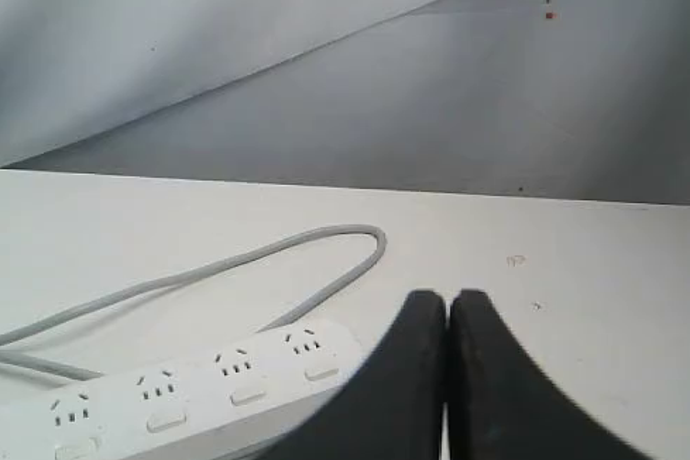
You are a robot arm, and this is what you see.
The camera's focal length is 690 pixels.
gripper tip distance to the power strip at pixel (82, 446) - 29.7 cm
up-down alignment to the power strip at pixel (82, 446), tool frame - 16.7 cm down
